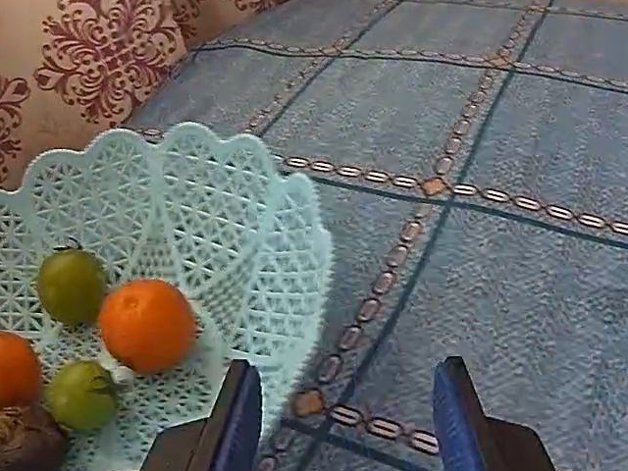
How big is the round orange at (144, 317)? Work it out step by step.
Physical span ≈ 3.8 cm
Edge pixels: (132, 280), (163, 370)
Span in the image = sqrt((163 - 132)^2 + (370 - 280)^2) = 95 px
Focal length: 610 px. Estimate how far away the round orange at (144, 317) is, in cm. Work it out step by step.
Distance = focal length * physical span / span in the image = 610 * 3.8 / 95 = 24.4 cm
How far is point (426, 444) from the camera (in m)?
0.199
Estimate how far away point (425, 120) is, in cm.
34.3
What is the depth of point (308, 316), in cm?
19.7
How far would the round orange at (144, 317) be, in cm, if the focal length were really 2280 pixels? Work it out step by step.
Distance = focal length * physical span / span in the image = 2280 * 3.8 / 95 = 91.2 cm
